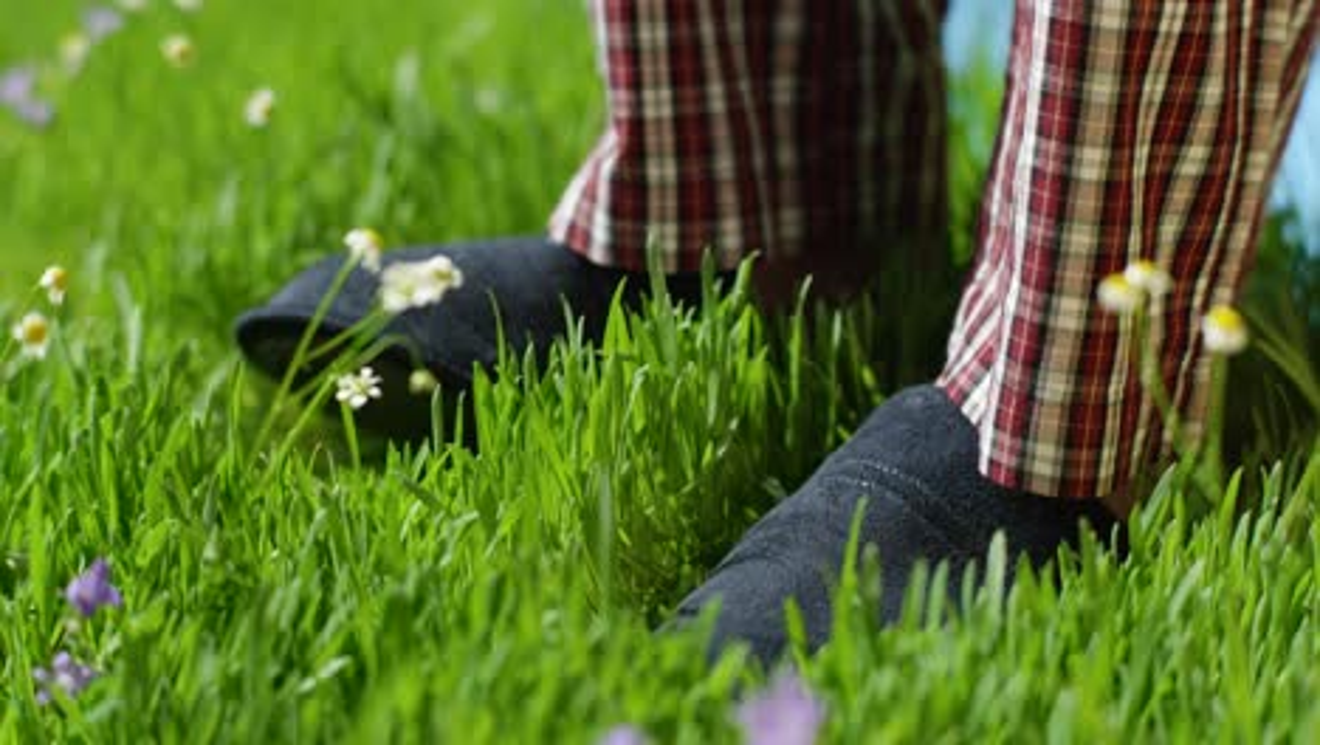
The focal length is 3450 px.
Tell me which of the black slipper at (455, 323) and the small white flower at (418, 283) sits nearer to the lens. The small white flower.
How long do you think the small white flower at (418, 283) is? Use cm. 3 cm.
